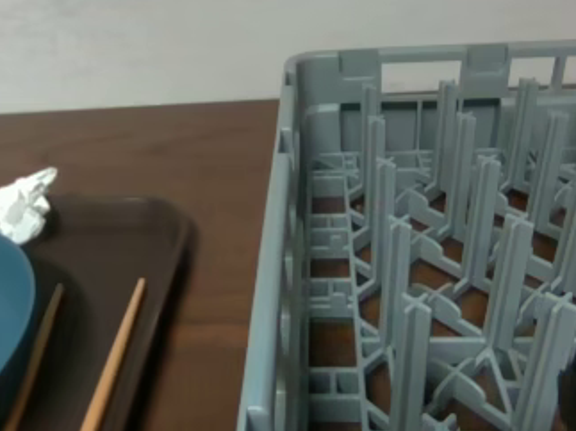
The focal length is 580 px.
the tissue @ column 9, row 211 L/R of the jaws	Left.
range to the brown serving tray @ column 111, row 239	0.41 m.
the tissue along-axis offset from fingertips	0.29 m.
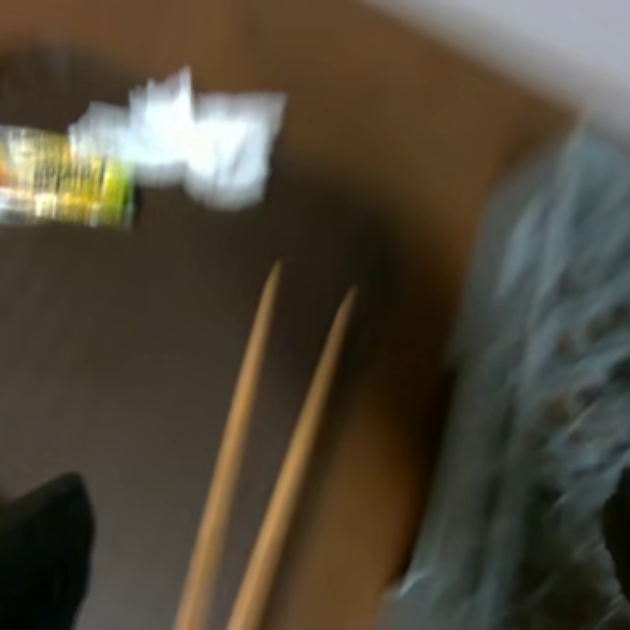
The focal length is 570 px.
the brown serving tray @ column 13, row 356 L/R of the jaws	Left.
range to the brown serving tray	0.32 m.
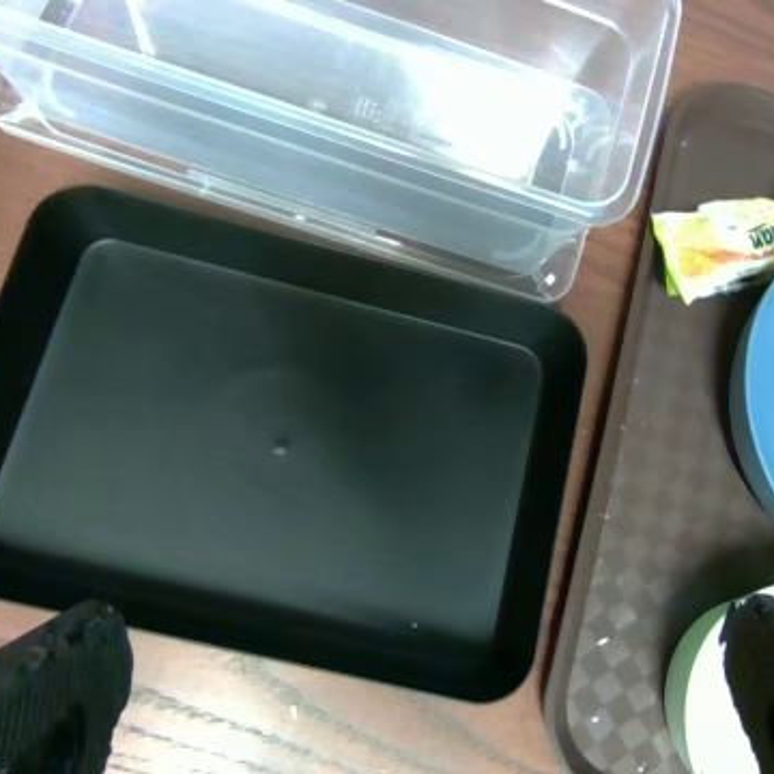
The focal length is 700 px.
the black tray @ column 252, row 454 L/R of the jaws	Left.
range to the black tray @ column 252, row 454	0.34 m.
